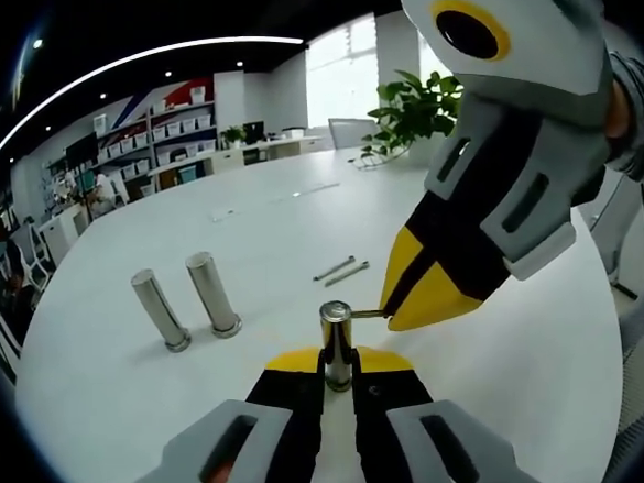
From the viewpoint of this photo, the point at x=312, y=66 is 3.5 m away.
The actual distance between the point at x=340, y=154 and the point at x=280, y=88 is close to 4.7 m.
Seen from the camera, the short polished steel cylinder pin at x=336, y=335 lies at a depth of 0.1 m.
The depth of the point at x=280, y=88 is 4.5 m.
